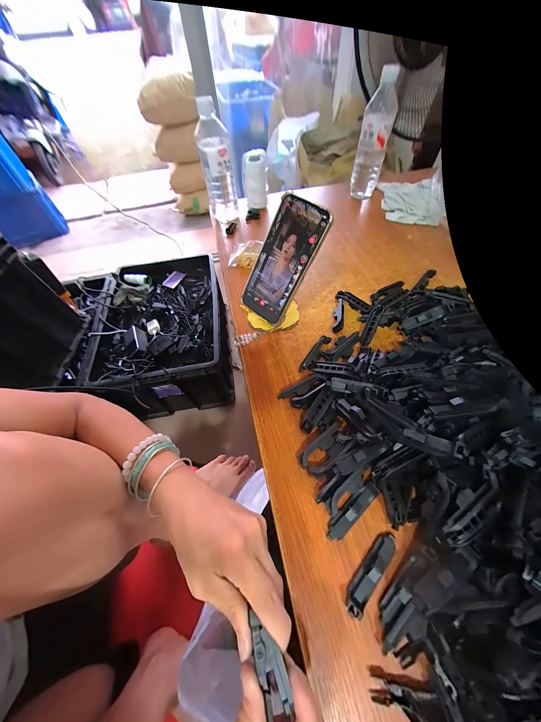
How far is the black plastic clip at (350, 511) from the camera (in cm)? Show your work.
Edges: (373, 484), (329, 539)
Physical size ≈ 7.5 cm
Apparent size = √((373 - 329)² + (539 - 484)²) = 70 px
Focal length ≈ 230 px
Distance = focal length · physical size / apparent size = 230 · 7.5 / 70 = 24.6 cm
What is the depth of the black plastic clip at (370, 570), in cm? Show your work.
Edges: (390, 533), (348, 613)
Physical size ≈ 8.6 cm
Apparent size = √((390 - 348)² + (613 - 533)²) = 90 px
Distance = focal length · physical size / apparent size = 230 · 8.6 / 90 = 22.0 cm
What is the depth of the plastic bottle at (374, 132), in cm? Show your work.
Edges: (393, 64), (356, 199)
Physical size ≈ 35.0 cm
Apparent size = √((393 - 356)² + (199 - 64)²) = 140 px
Distance = focal length · physical size / apparent size = 230 · 35.0 / 140 = 57.5 cm
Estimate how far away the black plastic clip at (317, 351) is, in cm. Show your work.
Edges: (326, 336), (301, 371)
Physical size ≈ 6.7 cm
Apparent size = √((326 - 301)² + (371 - 336)²) = 43 px
Distance = focal length · physical size / apparent size = 230 · 6.7 / 43 = 35.8 cm
